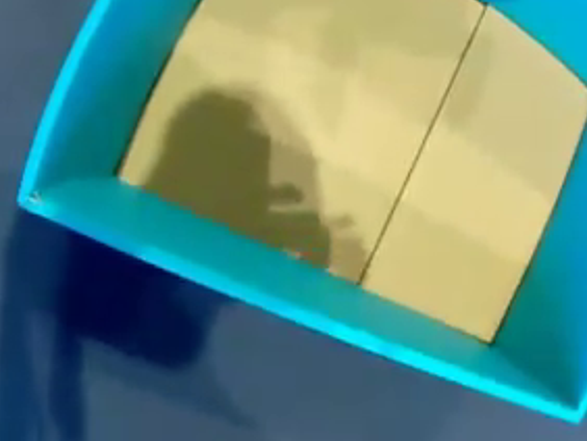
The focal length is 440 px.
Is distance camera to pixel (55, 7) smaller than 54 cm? Yes
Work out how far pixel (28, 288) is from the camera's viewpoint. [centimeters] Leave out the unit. 32.7
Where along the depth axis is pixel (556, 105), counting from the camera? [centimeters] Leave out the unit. 35.4
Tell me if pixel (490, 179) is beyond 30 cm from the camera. Yes
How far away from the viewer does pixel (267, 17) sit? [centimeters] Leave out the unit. 32.3
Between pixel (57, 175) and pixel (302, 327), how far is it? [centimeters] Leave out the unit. 22.6
